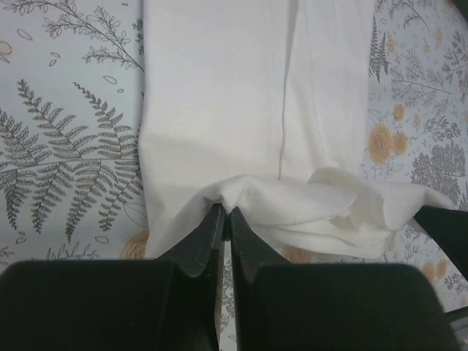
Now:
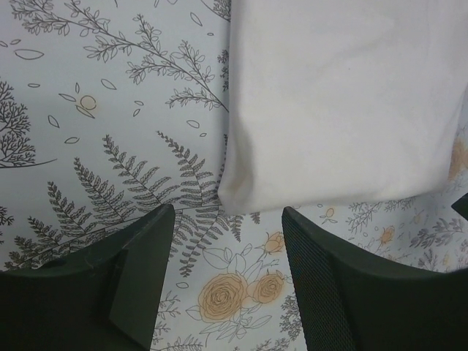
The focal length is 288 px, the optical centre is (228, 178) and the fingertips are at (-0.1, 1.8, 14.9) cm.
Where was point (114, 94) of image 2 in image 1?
[30, 44]
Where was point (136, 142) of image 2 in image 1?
[52, 90]
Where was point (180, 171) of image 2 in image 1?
[98, 122]
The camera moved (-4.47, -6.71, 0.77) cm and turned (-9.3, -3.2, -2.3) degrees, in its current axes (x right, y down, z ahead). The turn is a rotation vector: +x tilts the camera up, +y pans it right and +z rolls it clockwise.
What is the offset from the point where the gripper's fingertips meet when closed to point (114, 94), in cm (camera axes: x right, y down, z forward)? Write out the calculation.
Match in image 1: (30, 44)
Lens distortion: small
Corrected for the turn = (30, 44) rotated by (9.3, 3.2, 2.3) degrees = (42, -20)
Disparity in y = -20 − 94 = -114 px
Pixels from centre = -20 − 178 = -198 px
Depth = (focal length × move down − pixels from centre × move ahead) / disparity = (288 × (-6.71) − (-198) × 0.77) / (-114) = (-1932.48 − (-152.46)) / (-114) = -1780.02 / (-114) = 15.6 cm
Right of the camera = (x − centre x) × depth / focal length = (114 − 228) × 15.6 / 288 = -6.2 cm
Down from the camera = (y − centre y) × depth / focal length = (94 − 178) × 15.6 / 288 = -4.5 cm
From the fingertips = (right, down, depth) − fingertips = (-6.2, -4.5, 15.6) − (-0.1, 1.8, 14.9) = (-6.1, -6.3, 0.7) cm
Between the fingers? no
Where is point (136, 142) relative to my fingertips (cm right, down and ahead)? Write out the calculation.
Match in image 1: (52, 90)
Lens distortion: small
Corrected for the turn = (52, 90) rotated by (9.3, 3.2, 2.3) degrees = (67, 33)
Disparity in y = 33 − 142 = -109 px
Pixels from centre = 33 − 178 = -145 px
Depth = (focal length × move down − pixels from centre × move ahead) / disparity = (288 × (-6.71) − (-145) × 0.77) / (-109) = (-1932.48 − (-111.65)) / (-109) = -1820.83 / (-109) = 16.7 cm
Right of the camera = (x − centre x) × depth / focal length = (136 − 228) × 16.7 / 288 = -5.3 cm
Down from the camera = (y − centre y) × depth / focal length = (142 − 178) × 16.7 / 288 = -2.1 cm
From the fingertips = (right, down, depth) − fingertips = (-5.3, -2.1, 16.7) − (-0.1, 1.8, 14.9) = (-5.2, -3.9, 1.8) cm
Between the fingers? no
